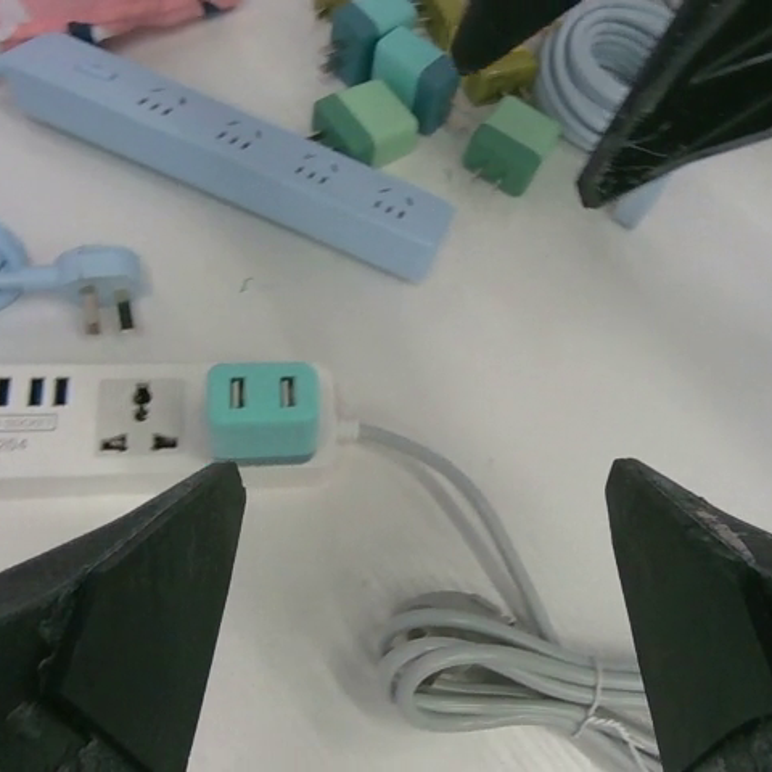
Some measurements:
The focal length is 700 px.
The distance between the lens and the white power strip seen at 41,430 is 27.5 cm.
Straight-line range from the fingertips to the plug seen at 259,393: 12.1 cm.
